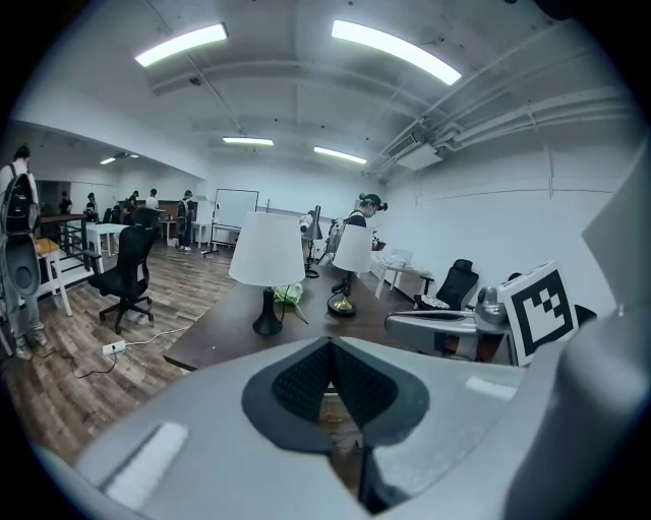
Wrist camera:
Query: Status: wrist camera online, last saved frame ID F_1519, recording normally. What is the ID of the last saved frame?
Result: The last saved frame ID is F_1519.
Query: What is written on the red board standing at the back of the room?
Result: The board at the back is white, not red, and no writing can be made out on it.
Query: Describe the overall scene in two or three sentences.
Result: This is a fisheye view of a large indoor room with white walls, ceiling lights and a wood-look floor, with gripper jaws in the foreground. A dark table ahead holds lamps with white shades, and office chairs stand to either side. Several people are standing in the background and along the left side.
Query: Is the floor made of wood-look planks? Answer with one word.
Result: Yes
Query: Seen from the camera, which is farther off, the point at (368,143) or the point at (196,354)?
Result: The point at (368,143)
